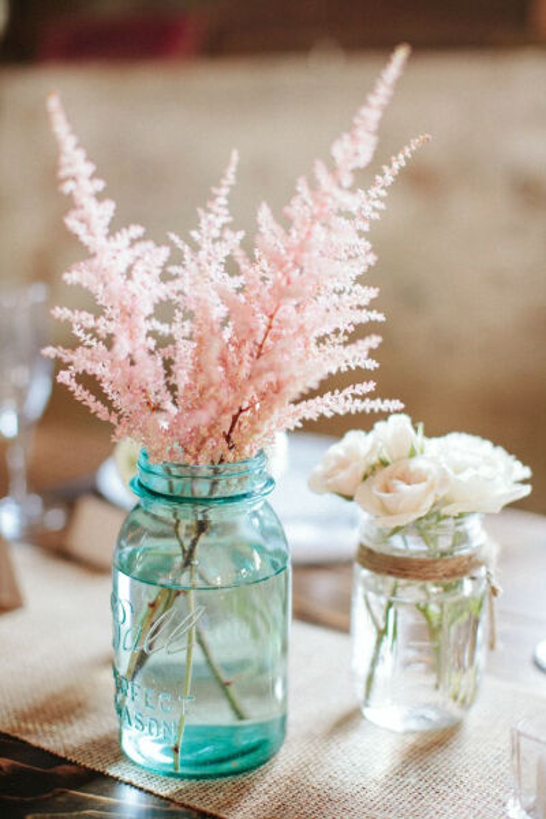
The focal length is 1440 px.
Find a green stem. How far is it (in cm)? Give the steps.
Pixel: (187, 670)
Edge pixels: (179, 769), (193, 564)
Size in the image = √((193 - 179)² + (769 - 564)²) = 205 px
Physical size ≈ 11.4 cm
Distance from the camera = focal length · physical size / size in the image = 1440 · 11.4 / 205 = 80.1 cm
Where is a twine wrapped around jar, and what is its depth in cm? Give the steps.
Pixel: (437, 571)
Edge pixels: (356, 553), (500, 587)
Size in the image = √((500 - 356)² + (587 - 553)²) = 148 px
Physical size ≈ 8.8 cm
Distance from the camera = focal length · physical size / size in the image = 1440 · 8.8 / 148 = 85.6 cm
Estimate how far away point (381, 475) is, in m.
0.836
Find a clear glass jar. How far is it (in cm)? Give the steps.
Pixel: (202, 620)
Edge pixels: (199, 776), (202, 467)
Size in the image = √((202 - 199)² + (776 - 467)²) = 309 px
Physical size ≈ 17.4 cm
Distance from the camera = focal length · physical size / size in the image = 1440 · 17.4 / 309 = 81.1 cm
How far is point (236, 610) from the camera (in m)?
0.812
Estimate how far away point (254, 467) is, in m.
0.798
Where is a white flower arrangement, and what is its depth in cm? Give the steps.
Pixel: (418, 474)
Edge pixels: (314, 468), (527, 477)
Size in the image = √((527 - 314)² + (477 - 468)²) = 213 px
Physical size ≈ 12.4 cm
Distance from the camera = focal length · physical size / size in the image = 1440 · 12.4 / 213 = 83.8 cm
